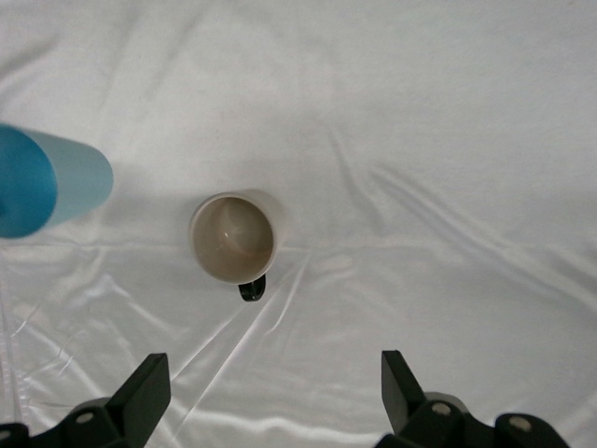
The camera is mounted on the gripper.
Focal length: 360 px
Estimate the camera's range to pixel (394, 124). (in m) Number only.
0.37
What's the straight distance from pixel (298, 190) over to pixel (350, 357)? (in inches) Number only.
8
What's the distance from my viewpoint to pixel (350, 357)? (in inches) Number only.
16
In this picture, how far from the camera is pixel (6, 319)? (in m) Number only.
0.47
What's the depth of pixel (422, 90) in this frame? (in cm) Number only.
36
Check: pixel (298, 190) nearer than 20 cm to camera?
No.
